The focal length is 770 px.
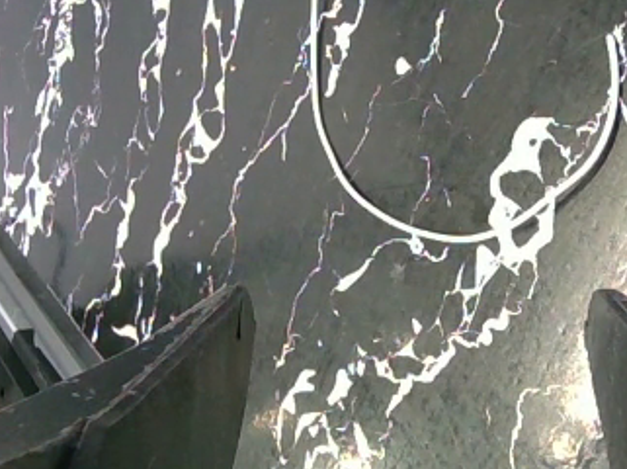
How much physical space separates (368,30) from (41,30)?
25.7 cm

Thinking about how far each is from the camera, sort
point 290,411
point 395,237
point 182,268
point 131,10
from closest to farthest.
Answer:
point 395,237, point 290,411, point 182,268, point 131,10

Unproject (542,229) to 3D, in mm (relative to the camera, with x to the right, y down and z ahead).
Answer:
(64, -1, 207)

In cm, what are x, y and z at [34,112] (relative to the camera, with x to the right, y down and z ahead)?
(-15.5, -6.9, 45.3)

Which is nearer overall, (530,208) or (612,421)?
(612,421)

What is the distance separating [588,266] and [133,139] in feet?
0.786

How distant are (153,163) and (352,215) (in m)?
0.131

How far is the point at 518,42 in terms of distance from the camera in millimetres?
212

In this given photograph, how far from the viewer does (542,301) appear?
0.207m

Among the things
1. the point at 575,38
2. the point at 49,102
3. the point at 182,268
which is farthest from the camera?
the point at 49,102

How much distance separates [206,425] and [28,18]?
1.313ft

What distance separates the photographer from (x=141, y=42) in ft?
1.201

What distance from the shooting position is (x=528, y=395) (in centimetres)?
21.0

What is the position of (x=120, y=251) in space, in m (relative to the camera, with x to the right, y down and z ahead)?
(-0.090, 0.008, 0.381)

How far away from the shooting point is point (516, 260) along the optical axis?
0.213m

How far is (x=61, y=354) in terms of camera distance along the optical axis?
1.392ft

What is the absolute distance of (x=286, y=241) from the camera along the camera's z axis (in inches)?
11.36

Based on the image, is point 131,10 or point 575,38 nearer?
point 575,38

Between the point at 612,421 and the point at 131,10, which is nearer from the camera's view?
the point at 612,421

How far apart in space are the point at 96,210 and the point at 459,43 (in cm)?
23.2

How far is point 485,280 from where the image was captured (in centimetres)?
22.1

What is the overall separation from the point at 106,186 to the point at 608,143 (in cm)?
26.7

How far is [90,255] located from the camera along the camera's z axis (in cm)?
40.3
